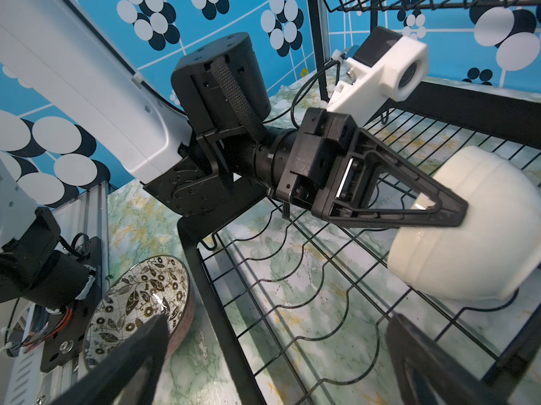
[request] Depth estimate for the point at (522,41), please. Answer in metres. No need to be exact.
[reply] 0.37 m
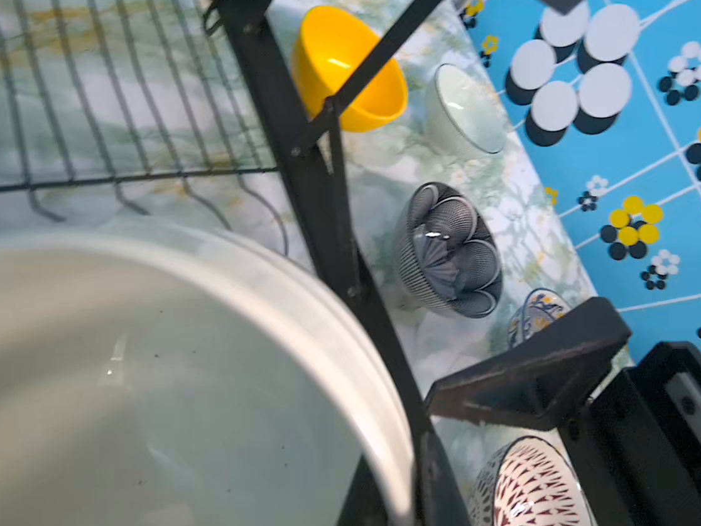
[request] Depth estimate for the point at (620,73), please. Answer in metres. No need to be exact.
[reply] 0.57 m
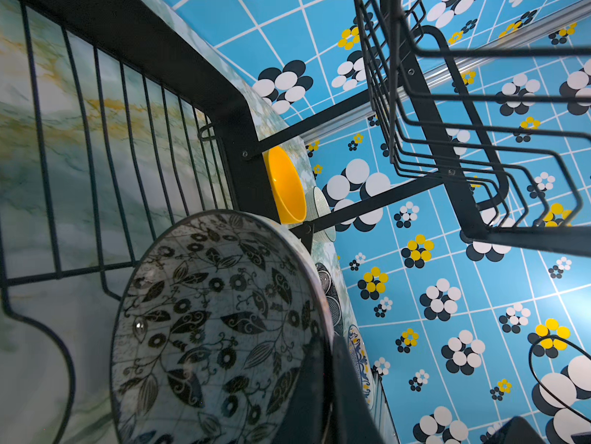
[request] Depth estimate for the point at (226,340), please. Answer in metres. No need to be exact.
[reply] 0.15 m
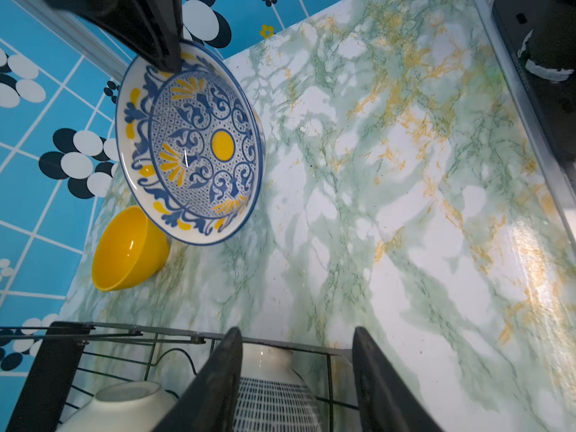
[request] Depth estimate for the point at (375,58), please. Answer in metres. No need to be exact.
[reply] 0.31 m
